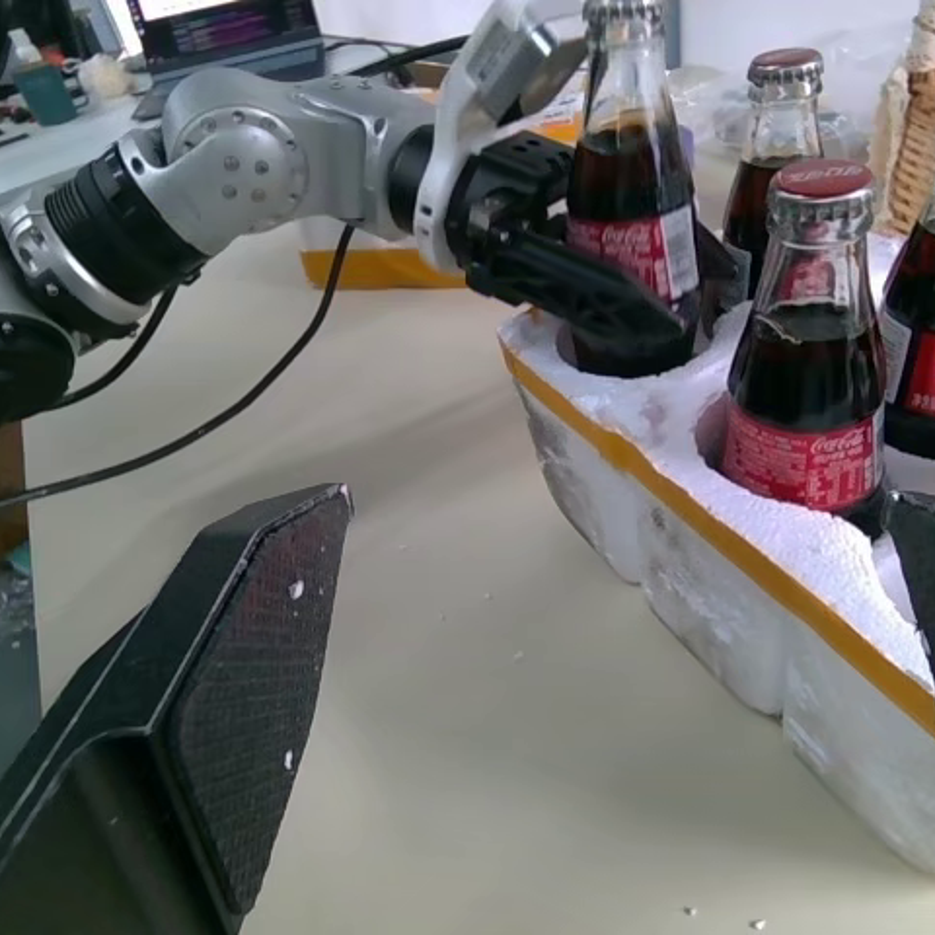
the cola bottle at (805, 447) span across: 40 millimeters
the cola bottle at (805, 447) actual length: 100 millimeters
measured depth of the taped box at (782, 598): 216 millimeters
the cola bottle at (805, 447) camera range: 230 millimeters
the cola bottle at (805, 447)–the taped box at (782, 598) distance: 47 millimeters
